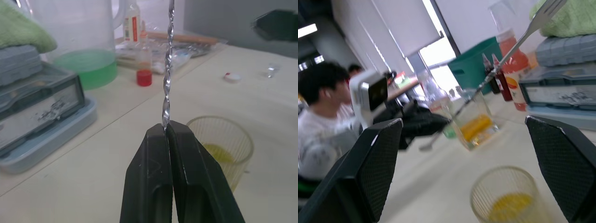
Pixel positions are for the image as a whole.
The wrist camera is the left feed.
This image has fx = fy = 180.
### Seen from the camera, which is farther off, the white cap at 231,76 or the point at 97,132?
It's the white cap at 231,76.

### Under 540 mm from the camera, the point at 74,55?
yes

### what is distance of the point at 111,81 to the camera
Close to 464 mm.

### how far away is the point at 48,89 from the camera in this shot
267 mm, roughly.

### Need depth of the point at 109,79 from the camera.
Depth: 450 mm.

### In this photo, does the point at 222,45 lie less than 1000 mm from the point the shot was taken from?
yes

